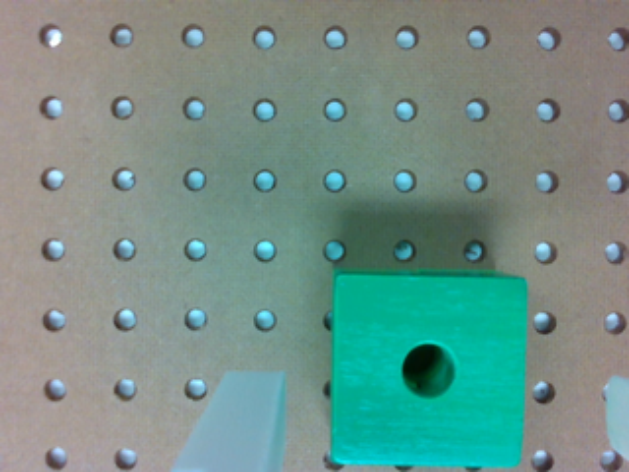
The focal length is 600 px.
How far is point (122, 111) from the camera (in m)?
0.21
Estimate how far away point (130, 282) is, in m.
0.21
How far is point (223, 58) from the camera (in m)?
0.21
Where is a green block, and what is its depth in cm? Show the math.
Pixel: (429, 345)
Edge pixels: (333, 366), (524, 370)
Size in the image = sqrt((524 - 333)^2 + (370 - 366)^2) = 191 px
Real size: about 5.7 cm
Distance from the camera = focal length * real size / size in the image = 600 * 5.7 / 191 = 17.9 cm
